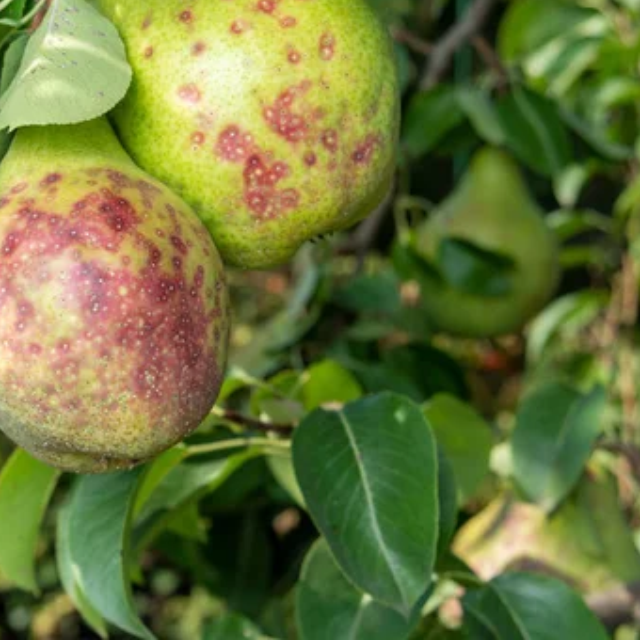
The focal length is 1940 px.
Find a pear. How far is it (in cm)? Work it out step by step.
Position in the image: (87, 304)
Opposite edges: (46, 127), (125, 465)
Apparent size = √((125 - 46)² + (465 - 127)²) = 347 px
True size ≈ 8.4 cm
Distance from the camera = focal length × true size / apparent size = 1940 × 8.4 / 347 = 47.0 cm
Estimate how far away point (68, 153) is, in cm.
49.5
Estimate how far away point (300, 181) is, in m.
0.490
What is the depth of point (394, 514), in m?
0.560
